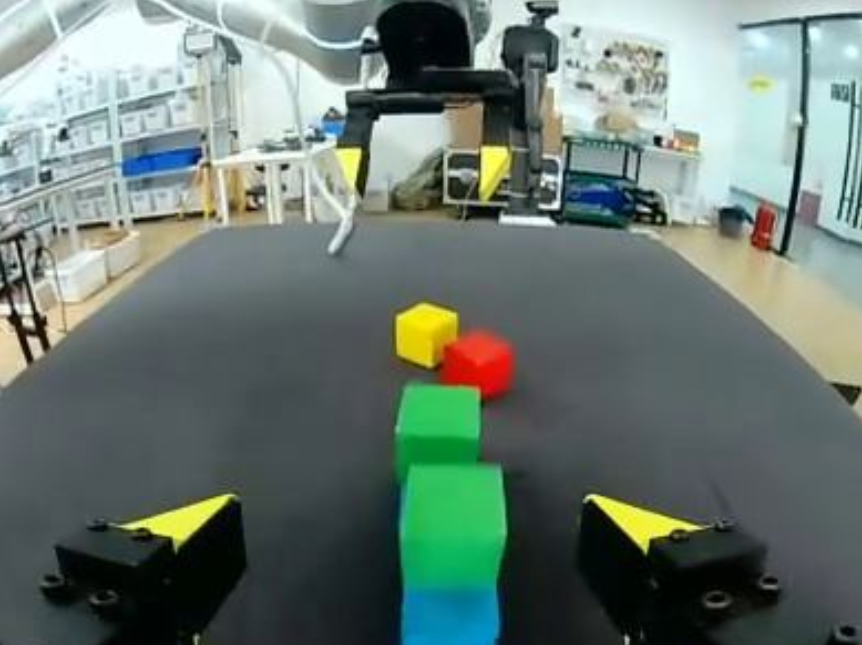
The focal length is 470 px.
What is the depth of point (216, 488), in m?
0.206
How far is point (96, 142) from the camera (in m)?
3.852
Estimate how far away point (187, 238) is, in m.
3.584
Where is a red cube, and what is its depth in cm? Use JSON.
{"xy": [475, 360], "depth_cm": 26.8}
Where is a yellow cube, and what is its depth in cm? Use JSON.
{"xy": [426, 326], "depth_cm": 30.5}
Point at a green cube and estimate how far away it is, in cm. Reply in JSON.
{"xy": [455, 510], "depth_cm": 12.6}
